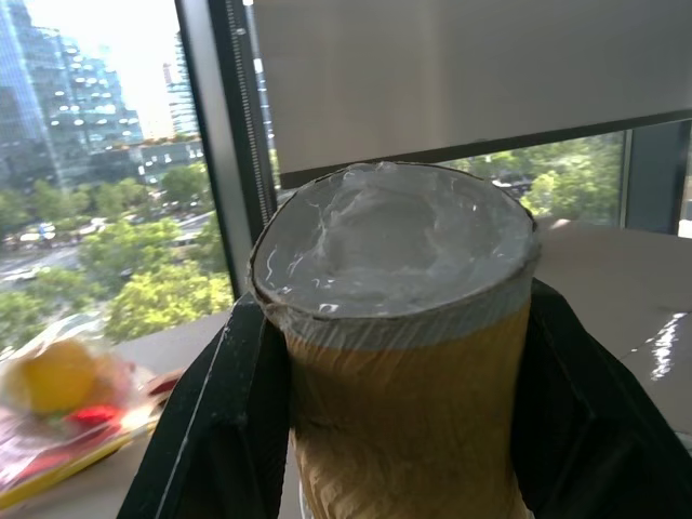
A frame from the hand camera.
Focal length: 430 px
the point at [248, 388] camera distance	0.06 m
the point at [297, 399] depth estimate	0.07 m
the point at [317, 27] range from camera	0.76 m
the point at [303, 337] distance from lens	0.06 m
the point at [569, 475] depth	0.06 m
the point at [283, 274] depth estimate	0.07 m
